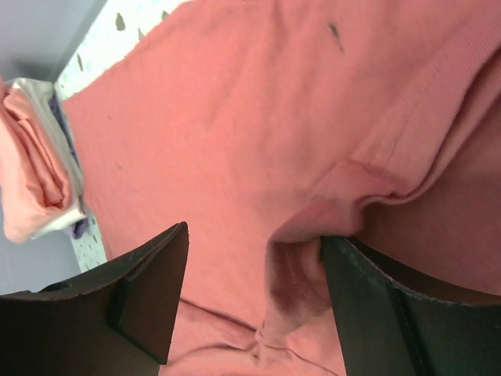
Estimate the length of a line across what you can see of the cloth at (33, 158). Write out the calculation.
Real span ≈ 19.1 cm
Opposite edges: (28, 99), (39, 229)
Span in pixels = √((39 − 28)² + (229 − 99)²) = 130 px
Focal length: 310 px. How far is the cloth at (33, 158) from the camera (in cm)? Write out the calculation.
Depth = focal length × real span / span in pixels = 310 × 19.1 / 130 = 45.5 cm
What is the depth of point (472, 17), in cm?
9.4
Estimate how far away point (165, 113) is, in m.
0.239
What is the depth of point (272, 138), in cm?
16.7
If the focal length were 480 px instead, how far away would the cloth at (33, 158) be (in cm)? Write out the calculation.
Depth = focal length × real span / span in pixels = 480 × 19.1 / 130 = 70.5 cm
